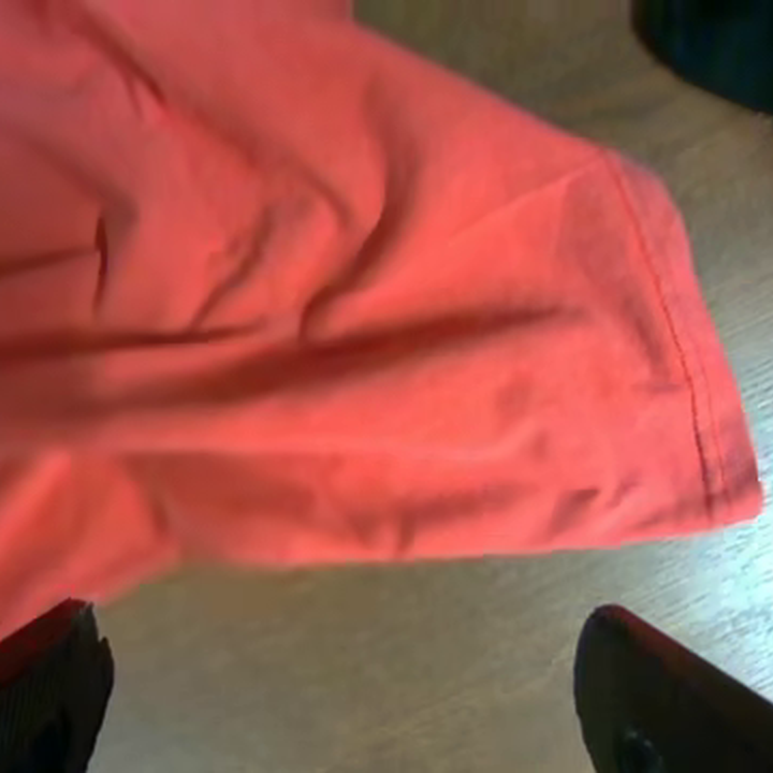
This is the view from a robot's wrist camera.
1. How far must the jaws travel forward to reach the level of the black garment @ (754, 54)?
I'd say 197mm.
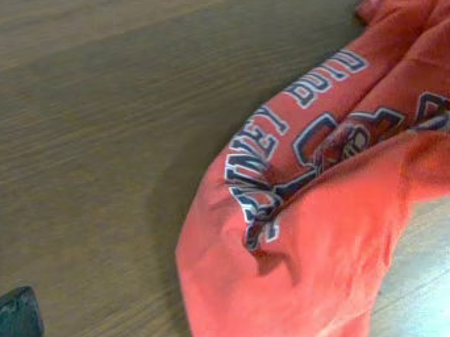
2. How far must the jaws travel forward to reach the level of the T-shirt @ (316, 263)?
I'd say 167mm.
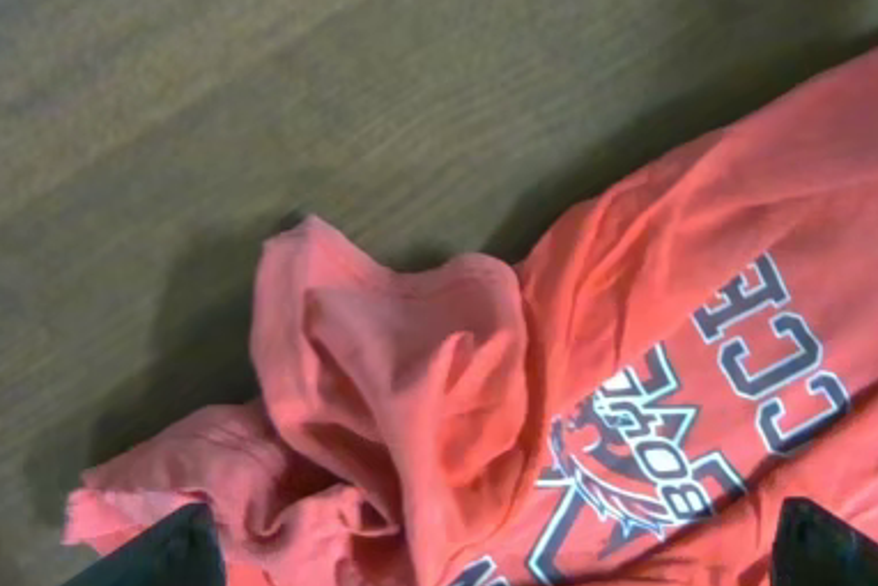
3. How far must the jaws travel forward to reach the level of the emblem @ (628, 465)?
I'd say 205mm.
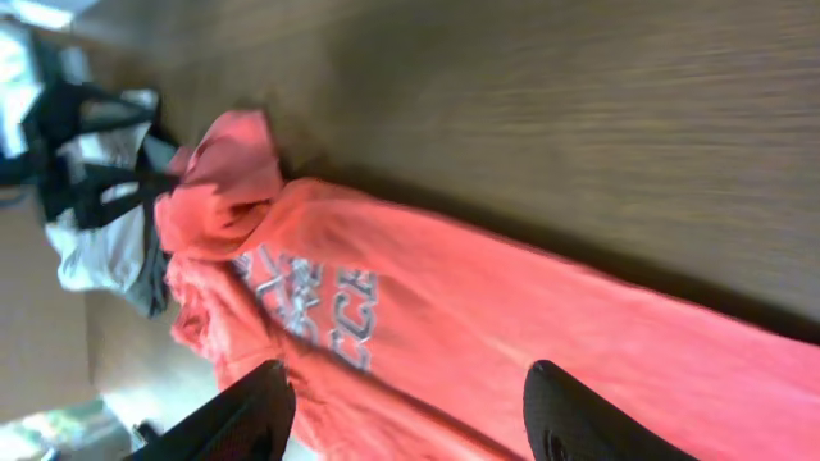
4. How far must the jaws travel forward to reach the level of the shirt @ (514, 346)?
I'd say 126mm.
